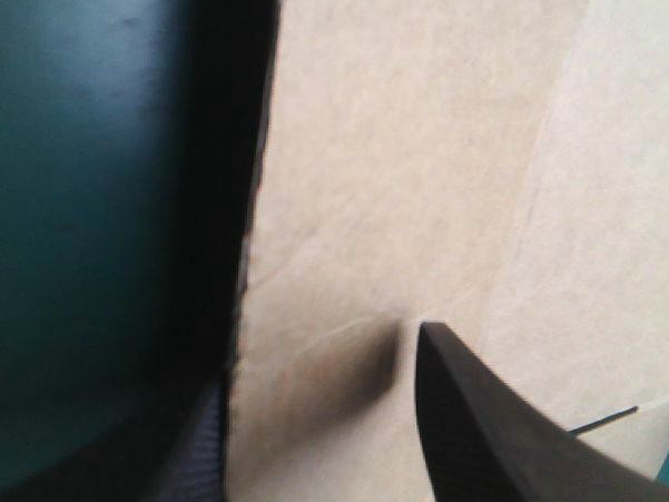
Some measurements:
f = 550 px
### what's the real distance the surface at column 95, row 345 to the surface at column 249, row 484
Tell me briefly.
Just about 4.4 centimeters.

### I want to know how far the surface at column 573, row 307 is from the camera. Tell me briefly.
It's about 19.9 centimeters away.

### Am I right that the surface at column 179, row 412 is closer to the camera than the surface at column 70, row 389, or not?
Yep.

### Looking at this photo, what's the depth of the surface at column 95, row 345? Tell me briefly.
Roughly 11.5 centimeters from the viewpoint.

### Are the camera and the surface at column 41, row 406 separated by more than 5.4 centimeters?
Yep.

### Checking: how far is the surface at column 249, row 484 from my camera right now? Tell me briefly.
The surface at column 249, row 484 sits about 12.2 centimeters away.

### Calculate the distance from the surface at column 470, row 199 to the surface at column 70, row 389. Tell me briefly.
Estimated: 9.8 centimeters.

